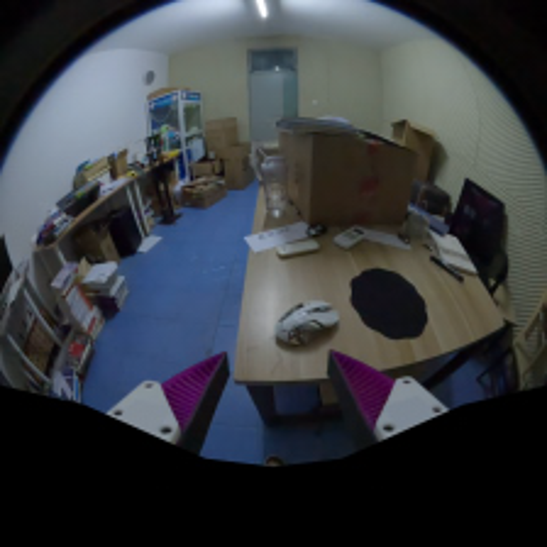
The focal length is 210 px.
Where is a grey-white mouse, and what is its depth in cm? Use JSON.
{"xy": [306, 321], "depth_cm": 36.5}
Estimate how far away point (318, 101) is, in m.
2.673
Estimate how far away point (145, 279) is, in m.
1.602
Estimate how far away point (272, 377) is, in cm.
32.6
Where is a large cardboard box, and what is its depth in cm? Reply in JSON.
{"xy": [347, 172], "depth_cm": 57.3}
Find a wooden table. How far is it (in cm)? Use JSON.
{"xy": [367, 350], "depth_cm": 35.2}
